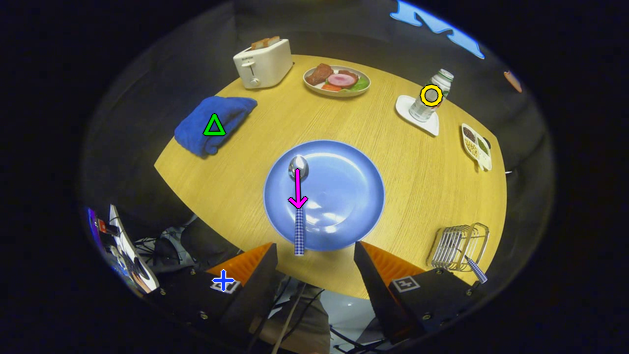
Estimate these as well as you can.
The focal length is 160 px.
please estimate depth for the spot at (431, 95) 9.8 inches
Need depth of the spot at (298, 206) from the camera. 10.6 inches
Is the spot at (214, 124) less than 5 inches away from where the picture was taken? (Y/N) N
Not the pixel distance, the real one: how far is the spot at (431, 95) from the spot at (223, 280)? 18.7 inches
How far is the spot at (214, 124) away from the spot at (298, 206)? 11.0 inches
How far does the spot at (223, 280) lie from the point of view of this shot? 2.6 inches
